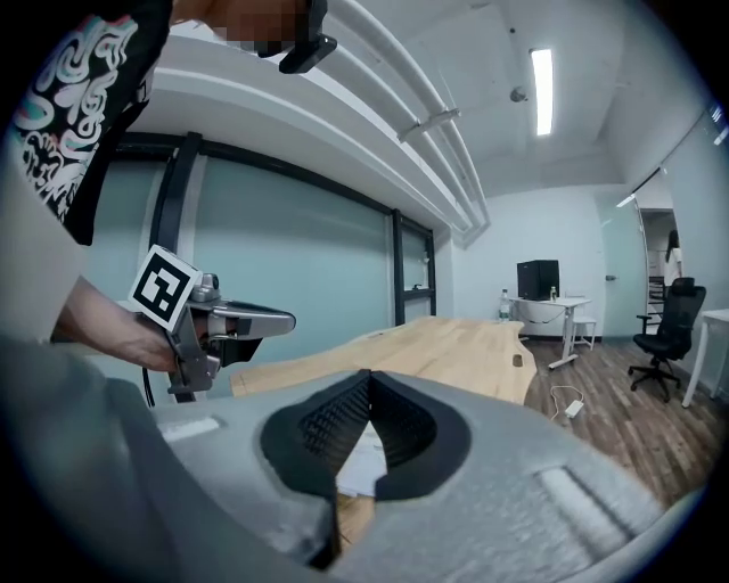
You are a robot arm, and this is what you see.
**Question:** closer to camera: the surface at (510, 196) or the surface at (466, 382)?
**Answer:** the surface at (466, 382)

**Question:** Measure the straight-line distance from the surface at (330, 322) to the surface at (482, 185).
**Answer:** roughly 3.61 meters

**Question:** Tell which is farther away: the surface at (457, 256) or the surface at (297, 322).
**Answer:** the surface at (457, 256)

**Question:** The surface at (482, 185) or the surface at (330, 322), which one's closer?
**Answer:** the surface at (330, 322)

